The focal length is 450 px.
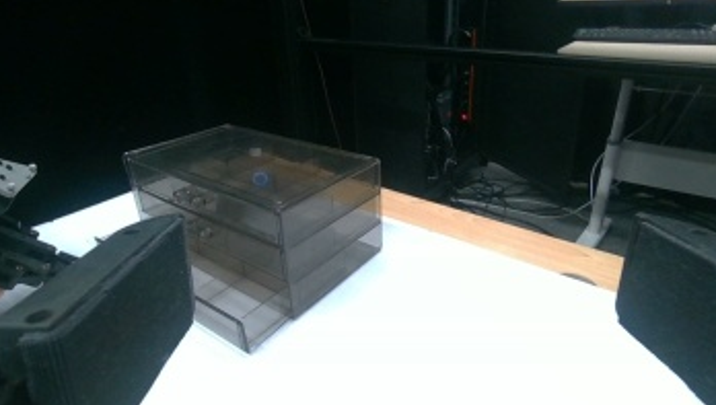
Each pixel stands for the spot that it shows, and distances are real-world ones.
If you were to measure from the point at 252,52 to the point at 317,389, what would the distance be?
39.84 inches

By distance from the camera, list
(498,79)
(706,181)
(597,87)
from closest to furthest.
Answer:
(706,181), (597,87), (498,79)

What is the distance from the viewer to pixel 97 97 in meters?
0.857

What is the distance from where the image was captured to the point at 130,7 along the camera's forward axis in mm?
873

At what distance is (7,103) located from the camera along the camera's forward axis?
0.743 meters

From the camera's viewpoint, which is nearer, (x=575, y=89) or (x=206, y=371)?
(x=206, y=371)

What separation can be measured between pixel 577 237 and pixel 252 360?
5.486 feet

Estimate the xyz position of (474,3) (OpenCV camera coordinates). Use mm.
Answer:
(495, -851, 1900)

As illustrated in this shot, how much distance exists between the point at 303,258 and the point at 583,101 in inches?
64.79

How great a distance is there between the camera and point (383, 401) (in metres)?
0.297

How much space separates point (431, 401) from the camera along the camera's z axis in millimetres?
296

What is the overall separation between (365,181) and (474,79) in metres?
1.934

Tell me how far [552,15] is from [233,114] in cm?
129.1

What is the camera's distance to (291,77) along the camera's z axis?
1.167 meters

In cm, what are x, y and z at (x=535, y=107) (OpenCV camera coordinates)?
(75.7, -40.3, 190.4)

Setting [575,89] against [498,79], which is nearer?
[575,89]

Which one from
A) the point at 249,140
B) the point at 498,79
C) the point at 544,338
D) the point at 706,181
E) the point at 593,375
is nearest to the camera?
the point at 593,375

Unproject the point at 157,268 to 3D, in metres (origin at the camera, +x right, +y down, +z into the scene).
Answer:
(-0.036, 0.012, 0.080)

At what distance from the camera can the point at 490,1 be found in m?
1.904

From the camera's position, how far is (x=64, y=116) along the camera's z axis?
0.817 metres

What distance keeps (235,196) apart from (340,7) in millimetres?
1386

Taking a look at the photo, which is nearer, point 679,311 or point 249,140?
point 679,311

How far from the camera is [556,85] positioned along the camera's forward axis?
1778 mm
